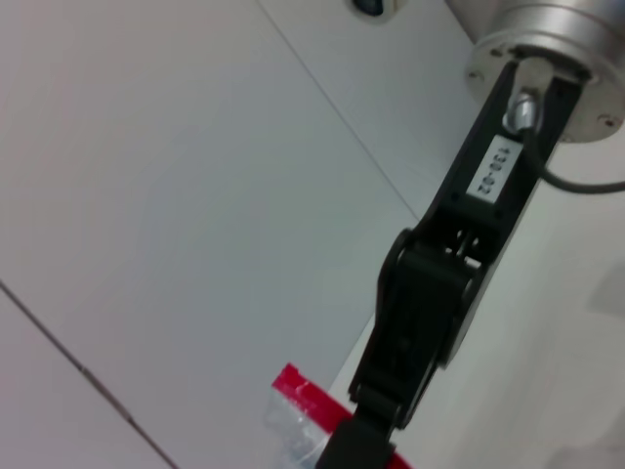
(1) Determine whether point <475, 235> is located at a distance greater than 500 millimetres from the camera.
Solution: nope
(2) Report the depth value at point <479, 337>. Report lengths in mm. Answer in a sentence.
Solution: The estimated depth of point <479, 337> from the camera is 416 millimetres.
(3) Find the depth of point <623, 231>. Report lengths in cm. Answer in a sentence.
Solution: From the lens, point <623, 231> is about 40.4 centimetres away.
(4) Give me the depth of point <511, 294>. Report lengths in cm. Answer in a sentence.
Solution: Seen from the camera, point <511, 294> lies at a depth of 43.1 centimetres.
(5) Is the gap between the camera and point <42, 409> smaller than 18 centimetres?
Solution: nope
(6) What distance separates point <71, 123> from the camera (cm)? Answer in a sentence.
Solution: The estimated depth of point <71, 123> from the camera is 40.9 centimetres.
